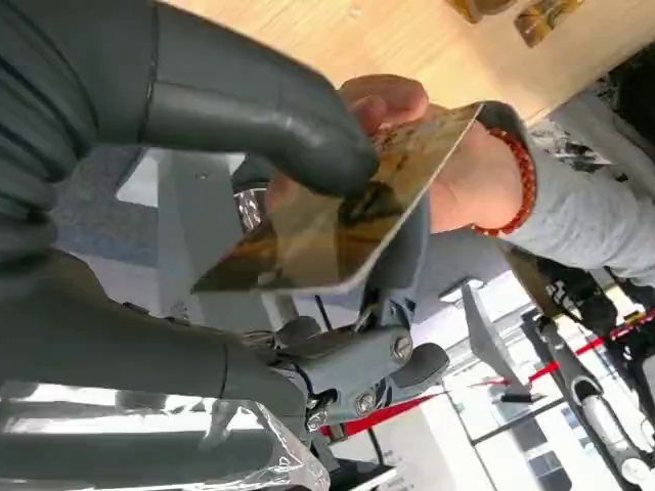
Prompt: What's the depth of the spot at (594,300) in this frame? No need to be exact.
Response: 5 feet

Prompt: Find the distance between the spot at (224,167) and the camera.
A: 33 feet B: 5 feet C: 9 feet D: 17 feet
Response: B

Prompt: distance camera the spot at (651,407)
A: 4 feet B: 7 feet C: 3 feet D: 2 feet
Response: A

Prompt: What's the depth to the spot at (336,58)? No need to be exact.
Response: 1 foot

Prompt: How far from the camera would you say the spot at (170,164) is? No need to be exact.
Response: 4 feet

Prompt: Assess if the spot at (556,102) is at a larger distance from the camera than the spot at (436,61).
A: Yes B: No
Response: A

